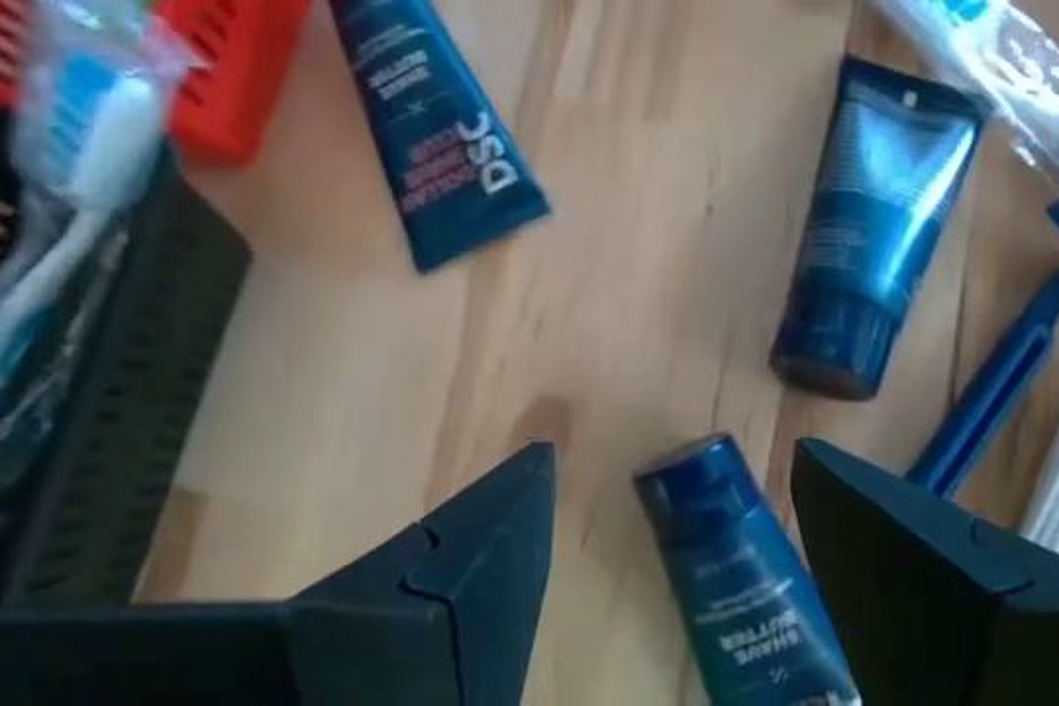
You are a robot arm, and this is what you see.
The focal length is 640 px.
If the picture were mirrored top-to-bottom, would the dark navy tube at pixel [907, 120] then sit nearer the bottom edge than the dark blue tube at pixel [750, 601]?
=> yes
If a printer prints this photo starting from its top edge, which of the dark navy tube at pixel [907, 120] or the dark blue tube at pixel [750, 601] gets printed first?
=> the dark navy tube
